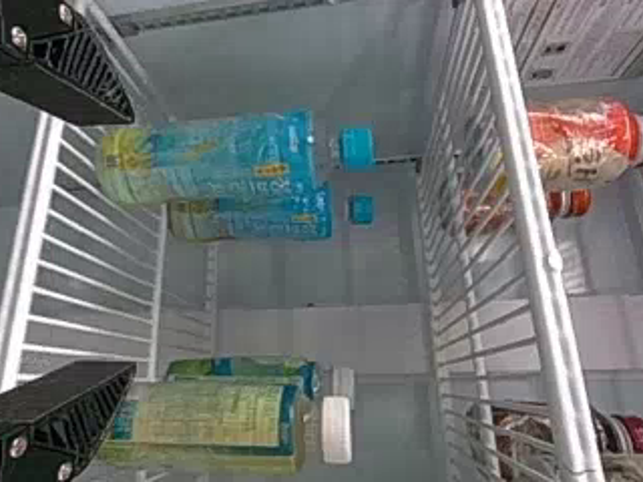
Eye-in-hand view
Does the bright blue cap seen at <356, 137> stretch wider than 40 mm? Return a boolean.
False
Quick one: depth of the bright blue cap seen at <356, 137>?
31.2 cm.
